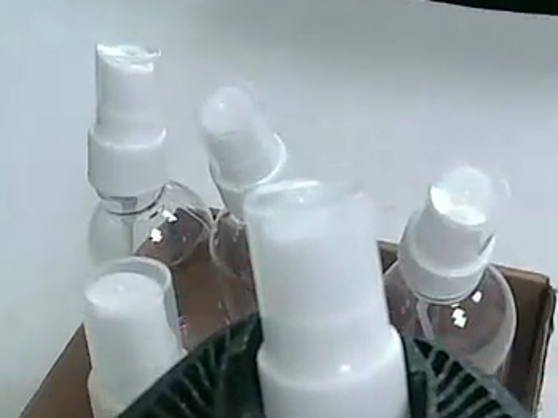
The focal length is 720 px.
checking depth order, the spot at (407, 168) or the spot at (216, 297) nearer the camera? the spot at (216, 297)
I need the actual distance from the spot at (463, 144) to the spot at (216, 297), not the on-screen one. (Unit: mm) 211 millimetres
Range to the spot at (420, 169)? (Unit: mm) 390 millimetres
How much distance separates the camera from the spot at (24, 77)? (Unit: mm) 497 millimetres
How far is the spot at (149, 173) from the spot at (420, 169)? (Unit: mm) 212 millimetres
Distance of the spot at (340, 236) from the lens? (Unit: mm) 115 millimetres
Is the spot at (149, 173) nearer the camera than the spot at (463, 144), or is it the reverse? the spot at (149, 173)
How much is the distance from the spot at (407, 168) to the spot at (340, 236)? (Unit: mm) 285 millimetres
